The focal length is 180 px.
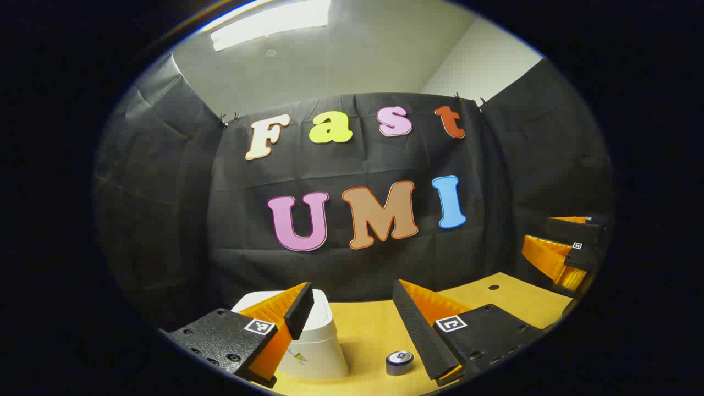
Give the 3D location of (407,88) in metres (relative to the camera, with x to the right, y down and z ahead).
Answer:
(0.812, -1.847, 1.960)

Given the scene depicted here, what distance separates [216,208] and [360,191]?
2.516ft

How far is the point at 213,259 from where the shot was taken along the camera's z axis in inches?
26.80

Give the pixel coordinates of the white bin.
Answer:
(316, 344)

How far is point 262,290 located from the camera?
70.3 cm

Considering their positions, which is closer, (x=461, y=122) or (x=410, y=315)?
(x=410, y=315)

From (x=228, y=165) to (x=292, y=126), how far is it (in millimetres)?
448

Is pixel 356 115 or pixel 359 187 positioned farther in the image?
pixel 356 115

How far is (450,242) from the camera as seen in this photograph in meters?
0.67

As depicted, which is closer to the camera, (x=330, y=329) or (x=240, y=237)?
(x=330, y=329)

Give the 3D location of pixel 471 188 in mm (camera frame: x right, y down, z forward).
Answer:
(569, -60, 688)

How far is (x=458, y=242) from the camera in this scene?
663 millimetres

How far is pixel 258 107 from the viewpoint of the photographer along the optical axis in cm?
203.2

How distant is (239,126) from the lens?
2.896 feet

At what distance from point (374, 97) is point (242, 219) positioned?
1.06m

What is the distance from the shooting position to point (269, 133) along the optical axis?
847 mm

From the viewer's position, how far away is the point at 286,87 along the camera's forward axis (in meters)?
1.80

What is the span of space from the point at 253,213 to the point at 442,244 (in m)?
0.90
